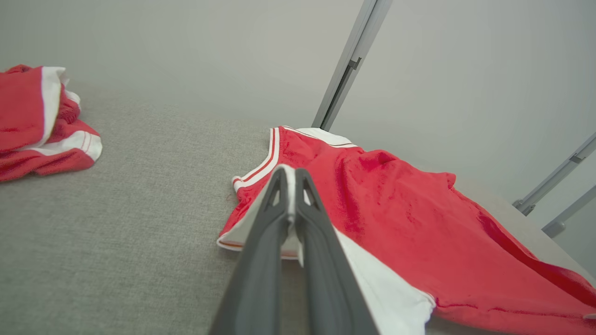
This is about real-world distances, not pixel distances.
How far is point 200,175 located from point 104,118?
0.156 metres

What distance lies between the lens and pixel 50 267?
14.1cm

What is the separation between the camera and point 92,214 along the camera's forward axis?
17.6 cm

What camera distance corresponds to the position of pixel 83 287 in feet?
0.457

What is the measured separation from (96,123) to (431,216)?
17.57 inches

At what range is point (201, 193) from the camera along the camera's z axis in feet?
0.745

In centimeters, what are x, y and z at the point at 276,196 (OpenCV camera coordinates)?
(-0.8, 1.4, 9.0)

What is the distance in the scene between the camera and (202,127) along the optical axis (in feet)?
1.111

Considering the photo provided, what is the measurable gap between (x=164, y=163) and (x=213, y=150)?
0.062 m

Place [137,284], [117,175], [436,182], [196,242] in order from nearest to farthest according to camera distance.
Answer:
1. [137,284]
2. [196,242]
3. [117,175]
4. [436,182]

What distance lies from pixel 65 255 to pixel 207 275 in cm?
9.7

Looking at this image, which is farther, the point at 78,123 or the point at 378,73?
the point at 378,73

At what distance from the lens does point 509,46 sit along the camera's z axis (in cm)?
63.5

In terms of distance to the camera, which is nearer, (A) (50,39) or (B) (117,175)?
(B) (117,175)

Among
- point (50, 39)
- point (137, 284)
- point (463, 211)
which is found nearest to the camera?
point (137, 284)

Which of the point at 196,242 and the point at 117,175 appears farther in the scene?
the point at 117,175

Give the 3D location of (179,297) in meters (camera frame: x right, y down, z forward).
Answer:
(-0.080, 0.093, 0.153)

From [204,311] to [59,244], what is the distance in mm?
113

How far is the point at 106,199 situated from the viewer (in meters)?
0.190

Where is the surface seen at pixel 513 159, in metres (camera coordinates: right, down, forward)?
(0.875, -0.013, 0.886)

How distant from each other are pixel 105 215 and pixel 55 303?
0.067 metres

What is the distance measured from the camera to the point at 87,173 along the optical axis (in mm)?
203

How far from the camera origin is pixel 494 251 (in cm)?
29.2
